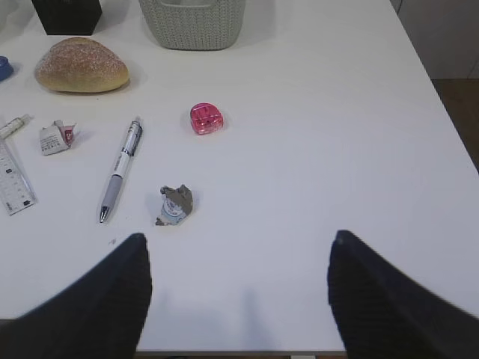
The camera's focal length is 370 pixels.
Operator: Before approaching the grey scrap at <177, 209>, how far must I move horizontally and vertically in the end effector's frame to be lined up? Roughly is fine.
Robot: left by 2 inches and down by 5 inches
